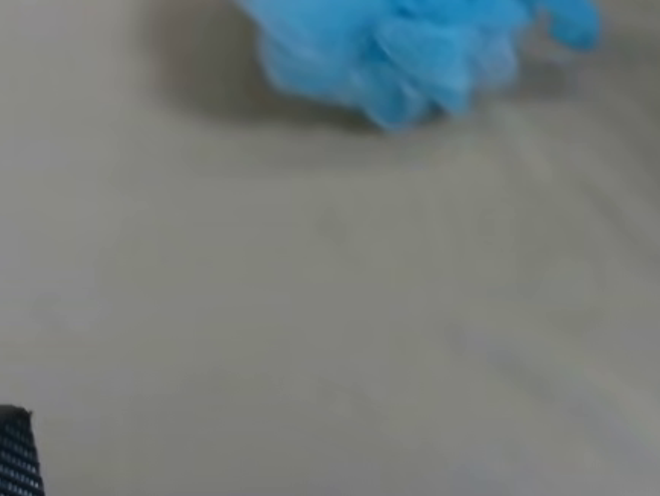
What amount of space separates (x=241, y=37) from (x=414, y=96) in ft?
0.361

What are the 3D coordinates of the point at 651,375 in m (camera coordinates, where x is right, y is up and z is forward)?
(0.131, -0.052, 0.371)

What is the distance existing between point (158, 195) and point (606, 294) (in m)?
0.200

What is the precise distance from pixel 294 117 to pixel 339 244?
7.3 centimetres

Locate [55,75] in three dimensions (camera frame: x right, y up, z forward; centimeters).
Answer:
(-13.0, 8.2, 45.6)

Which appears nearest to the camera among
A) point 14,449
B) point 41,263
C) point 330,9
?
point 14,449

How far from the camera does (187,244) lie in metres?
0.406

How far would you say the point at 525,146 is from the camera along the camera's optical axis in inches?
16.92

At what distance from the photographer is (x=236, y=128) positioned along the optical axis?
17.24 inches

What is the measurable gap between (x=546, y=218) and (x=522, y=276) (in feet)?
0.107

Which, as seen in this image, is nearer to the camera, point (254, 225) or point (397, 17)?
point (397, 17)

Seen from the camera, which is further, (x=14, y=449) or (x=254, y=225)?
(x=254, y=225)

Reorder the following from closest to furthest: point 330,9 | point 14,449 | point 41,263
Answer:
point 14,449, point 330,9, point 41,263

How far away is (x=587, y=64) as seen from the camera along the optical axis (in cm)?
45.5

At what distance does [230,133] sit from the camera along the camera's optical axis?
0.437m

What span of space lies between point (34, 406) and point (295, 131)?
166 mm

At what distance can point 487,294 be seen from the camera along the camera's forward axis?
0.391 meters

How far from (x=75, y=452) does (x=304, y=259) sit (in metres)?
0.119

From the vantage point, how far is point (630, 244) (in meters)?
0.402

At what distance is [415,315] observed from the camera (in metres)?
0.386

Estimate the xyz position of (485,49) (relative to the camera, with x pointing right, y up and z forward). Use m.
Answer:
(0.068, 0.086, 0.400)

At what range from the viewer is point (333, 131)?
0.436 m

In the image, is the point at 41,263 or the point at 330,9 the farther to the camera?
the point at 41,263
